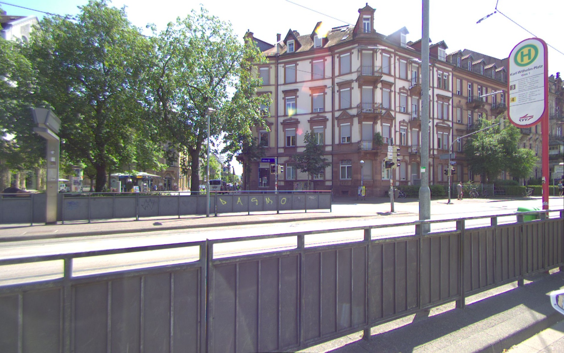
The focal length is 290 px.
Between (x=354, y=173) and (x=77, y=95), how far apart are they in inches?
941

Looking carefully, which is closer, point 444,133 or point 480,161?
point 480,161

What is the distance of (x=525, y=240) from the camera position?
4041 millimetres

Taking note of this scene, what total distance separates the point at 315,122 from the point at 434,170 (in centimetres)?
1592

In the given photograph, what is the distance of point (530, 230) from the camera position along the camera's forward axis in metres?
4.15

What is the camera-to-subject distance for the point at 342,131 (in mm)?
31157

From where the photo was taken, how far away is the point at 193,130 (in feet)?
60.5

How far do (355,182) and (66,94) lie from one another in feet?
81.1

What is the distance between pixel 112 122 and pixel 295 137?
19.5m

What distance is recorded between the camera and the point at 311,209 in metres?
14.5

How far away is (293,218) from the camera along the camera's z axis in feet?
36.9

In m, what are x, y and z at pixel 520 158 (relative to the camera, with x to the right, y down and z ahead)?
(26.48, -2.10, 32.33)

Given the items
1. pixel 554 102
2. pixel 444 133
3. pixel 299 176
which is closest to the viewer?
pixel 299 176

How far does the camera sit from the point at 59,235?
763cm

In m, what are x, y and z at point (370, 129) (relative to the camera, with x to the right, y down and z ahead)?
(9.07, -4.91, 30.32)

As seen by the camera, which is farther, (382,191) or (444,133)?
(444,133)

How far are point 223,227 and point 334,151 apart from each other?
2363cm

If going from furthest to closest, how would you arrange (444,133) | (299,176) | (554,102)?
(554,102), (444,133), (299,176)

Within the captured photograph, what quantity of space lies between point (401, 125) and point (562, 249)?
98.5 ft

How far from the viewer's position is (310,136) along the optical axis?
28274 mm

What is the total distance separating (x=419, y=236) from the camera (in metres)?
7.85

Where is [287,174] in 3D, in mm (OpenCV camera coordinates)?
(351, -423, 34212)

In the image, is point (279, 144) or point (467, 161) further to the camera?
point (467, 161)
